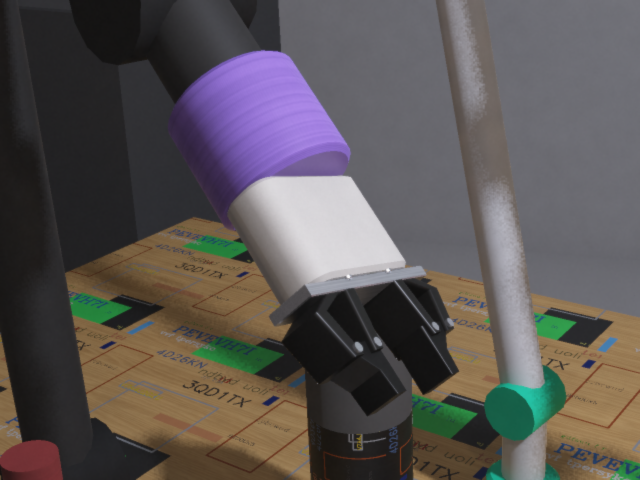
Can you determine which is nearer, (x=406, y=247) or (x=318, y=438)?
(x=318, y=438)

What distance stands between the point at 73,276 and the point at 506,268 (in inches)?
33.75

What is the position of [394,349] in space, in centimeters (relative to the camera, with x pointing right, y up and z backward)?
(3.5, -5.2, -48.4)

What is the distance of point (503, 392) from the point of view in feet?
3.00

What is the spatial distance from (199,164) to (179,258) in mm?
1146

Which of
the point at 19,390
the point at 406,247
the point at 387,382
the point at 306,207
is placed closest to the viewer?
the point at 387,382

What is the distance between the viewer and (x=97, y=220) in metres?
1.92

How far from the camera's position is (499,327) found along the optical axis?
2.974 feet

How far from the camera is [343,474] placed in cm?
83.4

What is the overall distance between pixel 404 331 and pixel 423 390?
2.9cm

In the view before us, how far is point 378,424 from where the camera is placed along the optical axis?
2.680 feet

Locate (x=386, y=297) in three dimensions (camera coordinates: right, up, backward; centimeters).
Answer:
(3.1, -2.7, -48.0)

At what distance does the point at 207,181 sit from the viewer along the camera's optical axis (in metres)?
0.47

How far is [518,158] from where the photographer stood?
12.000 feet

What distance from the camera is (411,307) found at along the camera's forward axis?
0.47m

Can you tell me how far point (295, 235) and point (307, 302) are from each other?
0.03 m

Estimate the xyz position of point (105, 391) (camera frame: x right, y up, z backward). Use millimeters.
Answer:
(-254, -180, -1219)

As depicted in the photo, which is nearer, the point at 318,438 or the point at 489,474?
the point at 318,438

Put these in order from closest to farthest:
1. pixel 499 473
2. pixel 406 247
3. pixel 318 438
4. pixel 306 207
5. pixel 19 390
pixel 306 207, pixel 19 390, pixel 318 438, pixel 499 473, pixel 406 247

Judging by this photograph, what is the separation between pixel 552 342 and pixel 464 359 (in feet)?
0.40

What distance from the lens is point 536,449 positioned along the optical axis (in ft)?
3.06

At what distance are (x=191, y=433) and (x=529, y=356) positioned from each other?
1.328ft
